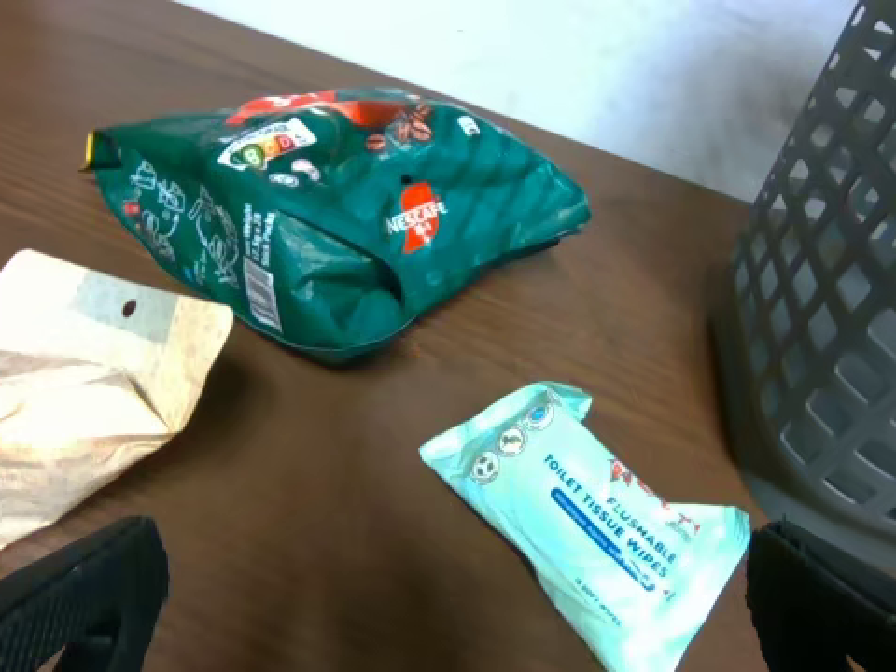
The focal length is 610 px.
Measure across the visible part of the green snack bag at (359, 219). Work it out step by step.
Actual size ~ 23.0 cm
Edges: (155, 258), (569, 179)
Size in the image = sqrt((569 - 155)**2 + (258 - 179)**2) = 421 px
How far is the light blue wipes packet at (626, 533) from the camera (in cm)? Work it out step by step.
Actual size ~ 11.5 cm
Edges: (506, 397), (703, 621)
Size in the image = sqrt((703 - 506)**2 + (621 - 397)**2) = 298 px
Depth = focal length * actual size / size in the image = 610 * 11.5 / 298 = 23.5 cm
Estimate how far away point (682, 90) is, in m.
0.55
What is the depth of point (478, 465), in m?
0.25
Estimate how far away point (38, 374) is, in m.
0.20
